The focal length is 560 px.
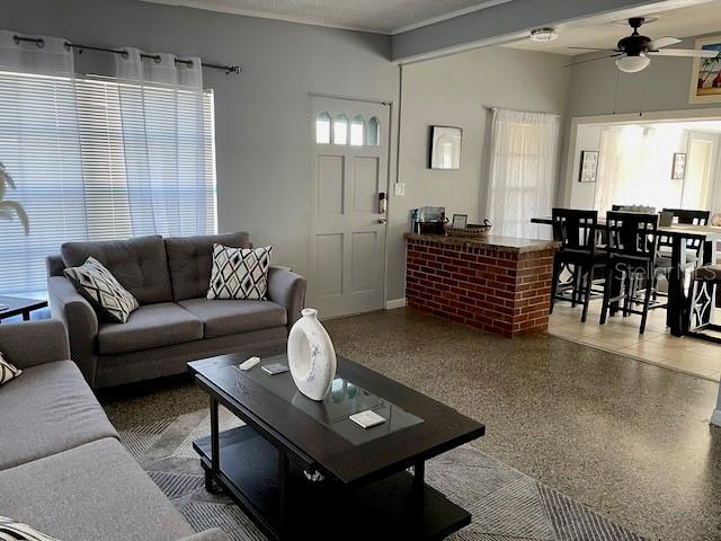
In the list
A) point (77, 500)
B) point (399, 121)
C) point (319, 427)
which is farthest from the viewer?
point (399, 121)

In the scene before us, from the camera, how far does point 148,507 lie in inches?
58.1

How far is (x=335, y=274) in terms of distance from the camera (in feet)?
16.6

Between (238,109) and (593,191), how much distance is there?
4727 millimetres

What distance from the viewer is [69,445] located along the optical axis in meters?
1.80

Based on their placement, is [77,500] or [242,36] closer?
[77,500]

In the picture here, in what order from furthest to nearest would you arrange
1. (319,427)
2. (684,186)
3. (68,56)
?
(684,186) → (68,56) → (319,427)

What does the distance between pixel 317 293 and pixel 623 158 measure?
198 inches

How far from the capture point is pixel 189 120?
405cm

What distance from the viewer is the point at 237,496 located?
205cm

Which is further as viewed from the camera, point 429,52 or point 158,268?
point 429,52

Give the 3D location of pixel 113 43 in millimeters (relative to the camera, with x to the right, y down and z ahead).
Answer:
(-1667, -1530, 3748)

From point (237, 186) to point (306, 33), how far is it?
1396 millimetres

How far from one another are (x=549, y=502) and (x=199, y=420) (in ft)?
5.77

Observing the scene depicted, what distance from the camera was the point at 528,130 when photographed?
243 inches

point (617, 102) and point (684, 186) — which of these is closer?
point (617, 102)

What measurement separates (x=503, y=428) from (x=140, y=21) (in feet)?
11.6

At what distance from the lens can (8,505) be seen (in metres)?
1.46

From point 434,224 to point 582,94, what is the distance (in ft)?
8.82

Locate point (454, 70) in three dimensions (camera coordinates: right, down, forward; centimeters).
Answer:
(92, -197, 546)

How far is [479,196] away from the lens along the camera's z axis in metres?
5.95

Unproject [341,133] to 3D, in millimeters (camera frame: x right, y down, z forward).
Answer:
(-163, -1200, 4875)

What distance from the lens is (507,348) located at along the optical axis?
4289 mm
